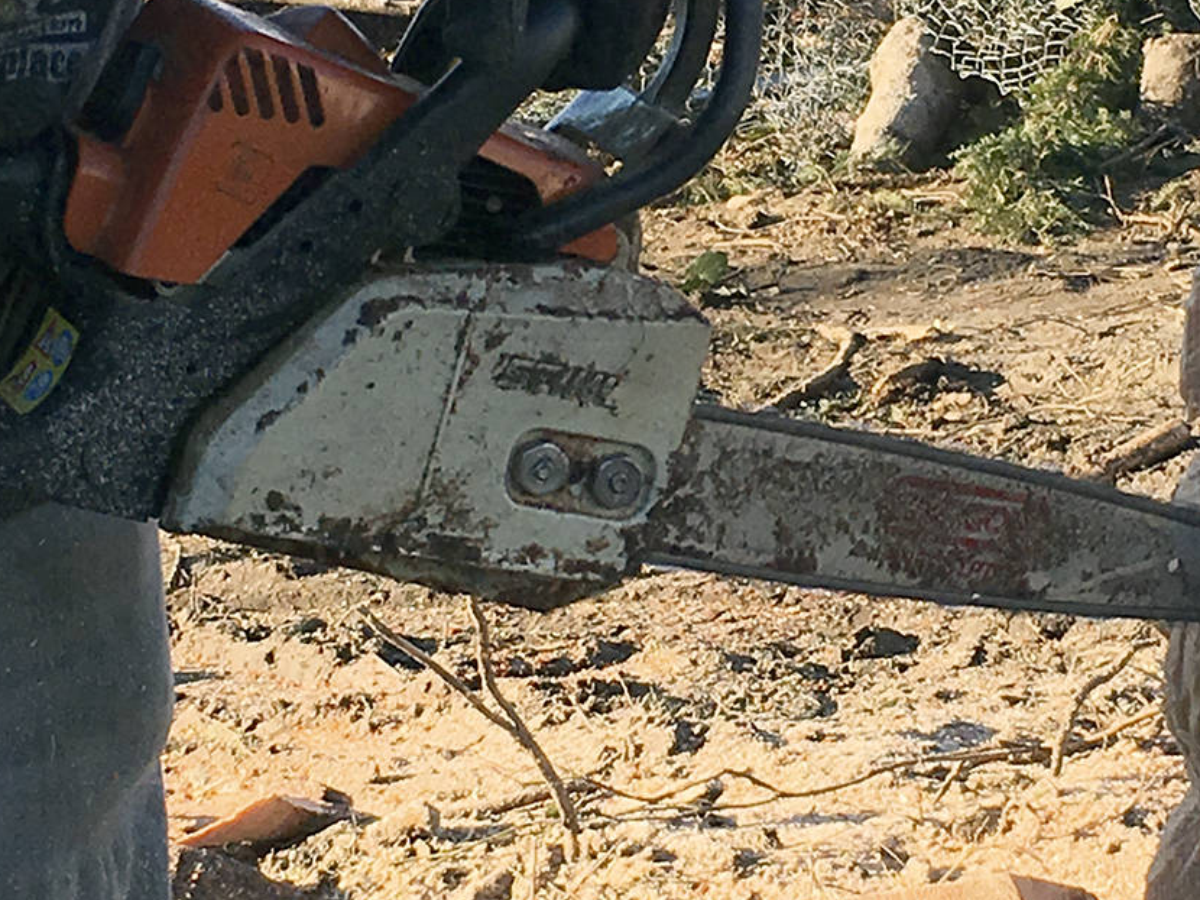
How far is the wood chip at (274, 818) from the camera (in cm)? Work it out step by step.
Endpoints: (190, 826), (344, 813)
Real span ≈ 23.8 cm
Apparent span = sqrt((344 - 190)^2 + (826 - 813)^2) = 155 px
Focal length ≈ 2570 px
Distance = focal length * real span / apparent span = 2570 * 23.8 / 155 = 394.6 cm
